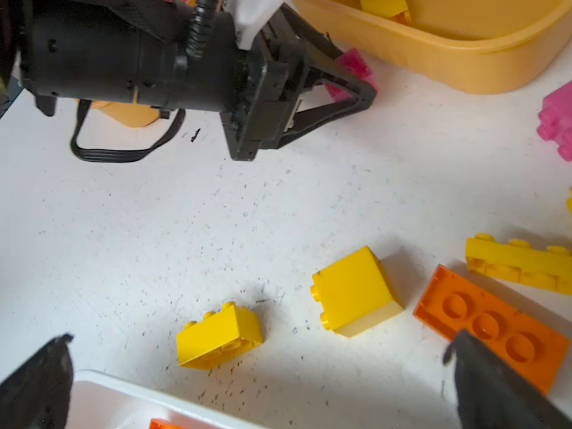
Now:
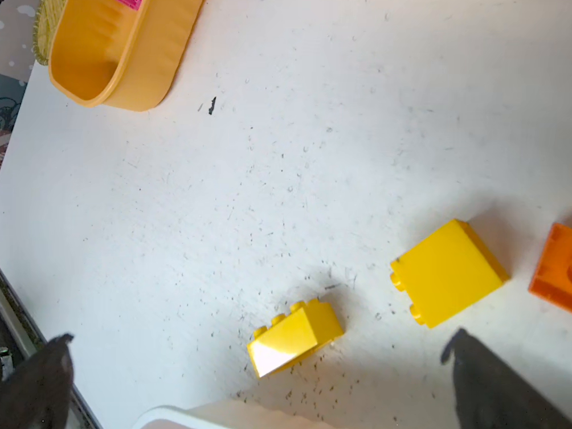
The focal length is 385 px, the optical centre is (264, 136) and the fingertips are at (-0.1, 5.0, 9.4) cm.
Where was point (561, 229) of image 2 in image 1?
[444, 270]
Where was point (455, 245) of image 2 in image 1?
[364, 266]
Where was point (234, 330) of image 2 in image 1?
[165, 331]
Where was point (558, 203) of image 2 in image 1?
[446, 255]
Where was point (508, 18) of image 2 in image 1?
[435, 115]
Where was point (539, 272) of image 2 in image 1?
[423, 302]
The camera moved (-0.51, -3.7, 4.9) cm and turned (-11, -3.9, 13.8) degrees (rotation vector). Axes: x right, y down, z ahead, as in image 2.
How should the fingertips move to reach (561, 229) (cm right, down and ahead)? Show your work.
Same point in image 1: (444, 270)
Lens distortion: small
Without the rotation = (444, 270) rotated by (11, 3.9, -13.8) degrees = (488, 146)
Parallax in y = 146 - 229 = -83 px
Pixels from centre = 146 - 136 = 10 px
Depth = (focal length * move down - pixels from centre * move ahead) / parallax = (385 * (-3.7) - 10 * 4.9) / (-83) = (-1424.5 - 49) / (-83) = -1473.5 / (-83) = 17.8 cm
Right of the camera: about 13.8 cm
Down from the camera: about 4.0 cm
Offset = (right, down, depth) - fingertips = (13.8, 4.0, 17.8) - (-0.1, 5.0, 9.4) = (13.9, -1.0, 8.4) cm
If I closed now, would that point be between the fingertips? no
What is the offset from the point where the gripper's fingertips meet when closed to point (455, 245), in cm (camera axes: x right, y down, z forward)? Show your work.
Same point in image 1: (364, 266)
Lens distortion: small
Without the rotation = (364, 266) rotated by (11, 3.9, -13.8) degrees = (407, 161)
Parallax in y = 161 - 245 = -84 px
Pixels from centre = 161 - 136 = 25 px
Depth = (focal length * move down - pixels from centre * move ahead) / parallax = (385 * (-3.7) - 25 * 4.9) / (-84) = (-1424.5 - 122.5) / (-84) = -1547 / (-84) = 18.4 cm
Right of the camera: about 9.1 cm
Down from the camera: about 4.9 cm
Offset = (right, down, depth) - fingertips = (9.1, 4.9, 18.4) - (-0.1, 5.0, 9.4) = (9.2, -0.1, 9.0) cm
If I closed now, would that point be between the fingertips? no
